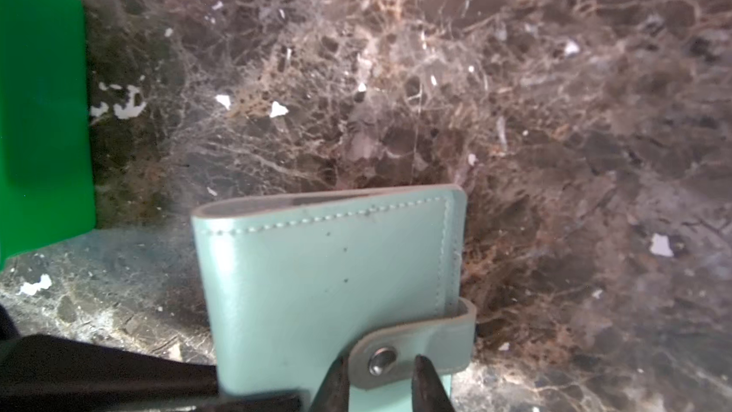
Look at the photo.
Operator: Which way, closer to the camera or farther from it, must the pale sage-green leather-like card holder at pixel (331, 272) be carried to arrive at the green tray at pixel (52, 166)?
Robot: farther
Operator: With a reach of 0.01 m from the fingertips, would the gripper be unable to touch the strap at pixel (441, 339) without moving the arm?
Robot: Yes
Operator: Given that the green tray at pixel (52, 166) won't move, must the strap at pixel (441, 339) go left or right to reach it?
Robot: left
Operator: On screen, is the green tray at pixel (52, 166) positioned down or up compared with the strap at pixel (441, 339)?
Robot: up
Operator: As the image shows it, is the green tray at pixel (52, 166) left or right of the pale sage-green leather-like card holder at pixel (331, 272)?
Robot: left
